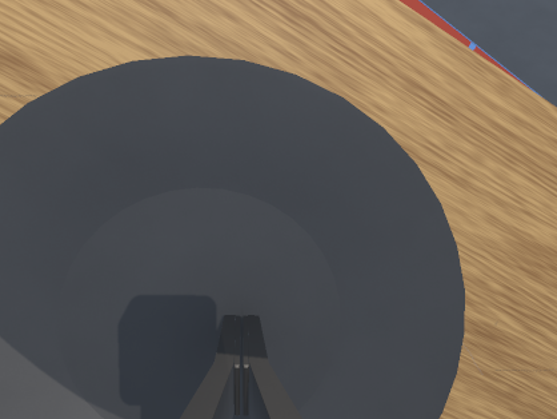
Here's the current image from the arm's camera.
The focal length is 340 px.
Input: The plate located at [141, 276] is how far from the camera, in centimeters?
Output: 13.6
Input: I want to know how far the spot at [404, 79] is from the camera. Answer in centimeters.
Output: 15.0
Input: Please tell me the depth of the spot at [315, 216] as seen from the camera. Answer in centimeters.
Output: 14.4
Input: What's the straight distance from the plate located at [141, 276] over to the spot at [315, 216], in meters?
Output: 0.076
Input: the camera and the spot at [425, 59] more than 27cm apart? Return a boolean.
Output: false
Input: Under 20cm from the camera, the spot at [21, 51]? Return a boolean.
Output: true
